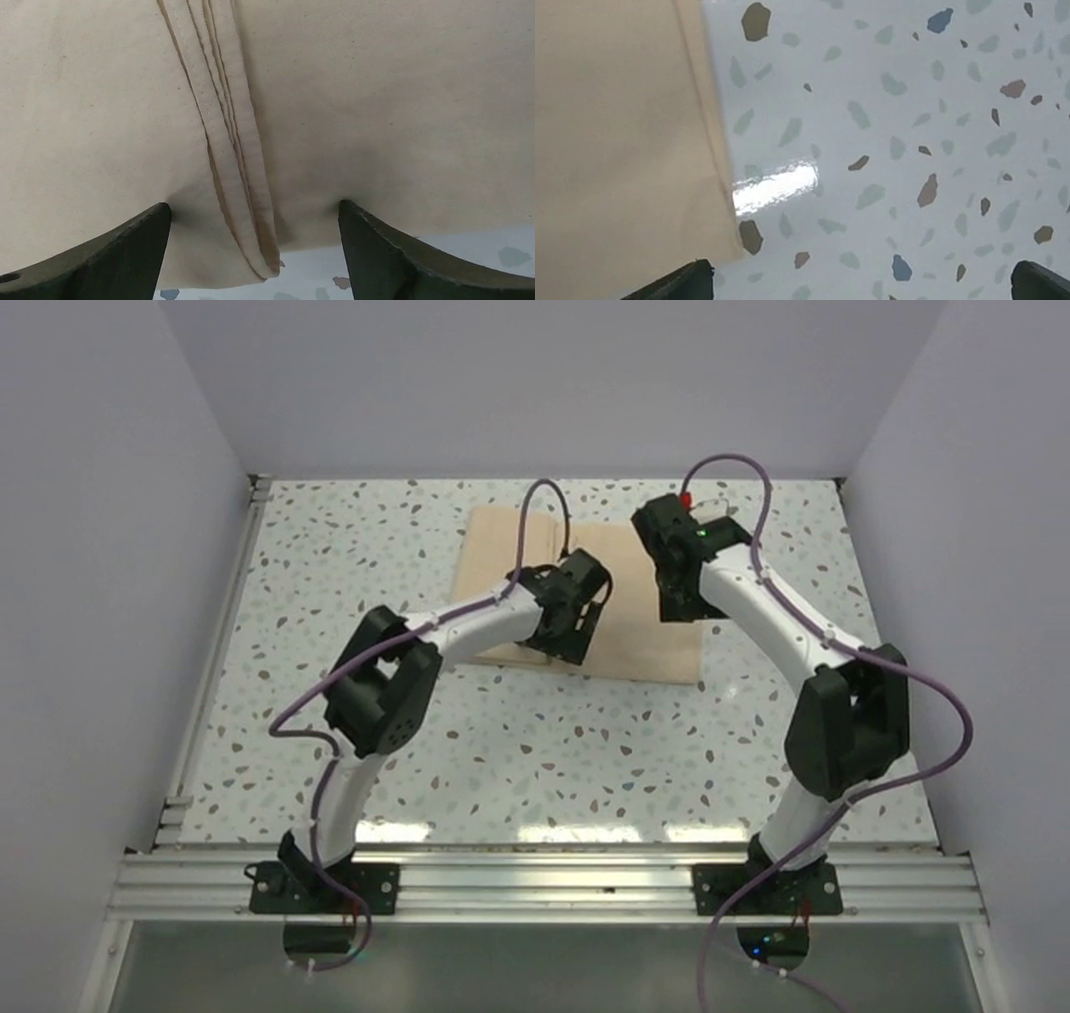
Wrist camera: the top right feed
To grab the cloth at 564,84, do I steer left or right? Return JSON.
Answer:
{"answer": "left"}
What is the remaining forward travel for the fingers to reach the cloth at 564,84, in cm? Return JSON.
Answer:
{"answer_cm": 10.9}
